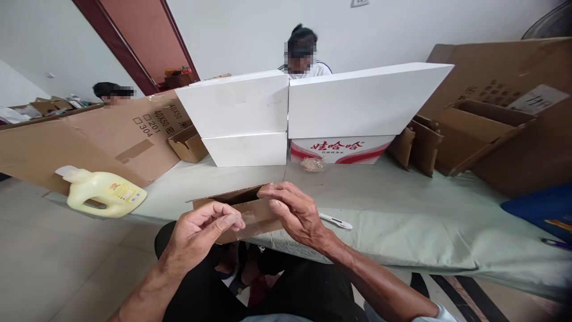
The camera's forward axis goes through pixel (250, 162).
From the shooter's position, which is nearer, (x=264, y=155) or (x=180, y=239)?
(x=180, y=239)

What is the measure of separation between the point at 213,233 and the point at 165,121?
2.377 ft

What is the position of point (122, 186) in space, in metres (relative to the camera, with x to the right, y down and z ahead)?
(-0.476, 0.120, 0.522)

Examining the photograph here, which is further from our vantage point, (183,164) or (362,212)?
(183,164)

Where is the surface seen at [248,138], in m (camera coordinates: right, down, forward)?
(-0.008, -0.123, 0.563)

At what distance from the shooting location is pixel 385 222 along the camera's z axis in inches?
16.06

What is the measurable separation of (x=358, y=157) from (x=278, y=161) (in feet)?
1.050

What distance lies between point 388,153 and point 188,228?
792mm

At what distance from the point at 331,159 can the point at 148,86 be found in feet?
8.014

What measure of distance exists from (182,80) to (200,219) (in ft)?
21.260

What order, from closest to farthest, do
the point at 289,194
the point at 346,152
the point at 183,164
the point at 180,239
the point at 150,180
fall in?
the point at 180,239
the point at 289,194
the point at 346,152
the point at 150,180
the point at 183,164

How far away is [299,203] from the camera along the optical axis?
0.214 meters

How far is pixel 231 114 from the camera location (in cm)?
47.4

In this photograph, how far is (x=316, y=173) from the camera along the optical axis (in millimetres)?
597

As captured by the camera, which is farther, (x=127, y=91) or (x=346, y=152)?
(x=127, y=91)

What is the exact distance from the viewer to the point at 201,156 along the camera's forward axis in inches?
32.24

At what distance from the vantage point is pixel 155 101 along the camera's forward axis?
0.599 metres

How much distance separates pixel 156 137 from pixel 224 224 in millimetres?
680

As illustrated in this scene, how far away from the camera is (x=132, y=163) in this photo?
587mm

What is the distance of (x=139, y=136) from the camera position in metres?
0.590

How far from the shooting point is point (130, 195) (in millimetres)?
557

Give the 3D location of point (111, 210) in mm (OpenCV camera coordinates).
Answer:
(-519, 241, 524)

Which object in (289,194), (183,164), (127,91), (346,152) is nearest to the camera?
(289,194)
